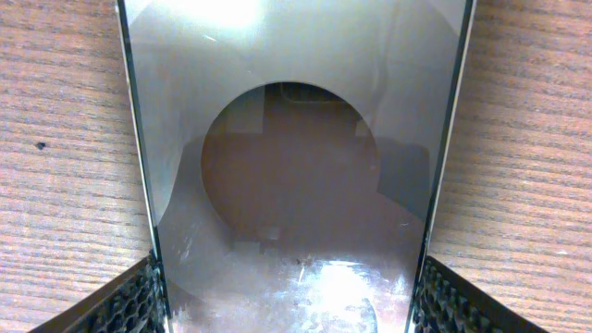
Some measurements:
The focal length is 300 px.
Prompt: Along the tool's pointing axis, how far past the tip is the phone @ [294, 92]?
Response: approximately 0.8 centimetres

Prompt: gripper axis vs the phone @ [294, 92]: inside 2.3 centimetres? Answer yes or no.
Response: no

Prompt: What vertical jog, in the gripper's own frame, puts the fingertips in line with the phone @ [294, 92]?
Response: up by 5.5 centimetres

